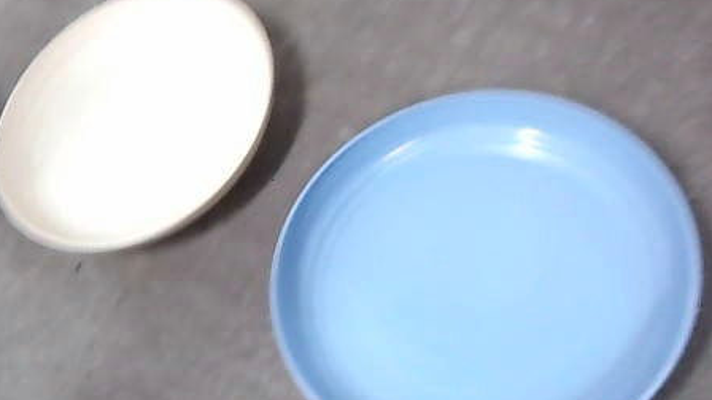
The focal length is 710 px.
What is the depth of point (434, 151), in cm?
39.2
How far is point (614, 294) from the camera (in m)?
0.336
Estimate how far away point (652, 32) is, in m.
0.391
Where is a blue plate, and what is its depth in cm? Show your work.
Position in the image: (490, 276)
Edge pixels: (272, 281), (701, 281)
Size in pixels = 701 - 272 = 429 px
Actual size ≈ 20.0 cm
Depth = focal length * actual size / size in pixels = 710 * 20.0 / 429 = 33.1 cm
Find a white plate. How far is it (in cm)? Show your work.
Position in the image: (132, 123)
Edge pixels: (22, 231), (247, 6)
Size in pixels = sqrt((247 - 22)^2 + (231 - 6)^2) = 318 px
Actual size ≈ 20.0 cm
Depth = focal length * actual size / size in pixels = 710 * 20.0 / 318 = 44.7 cm
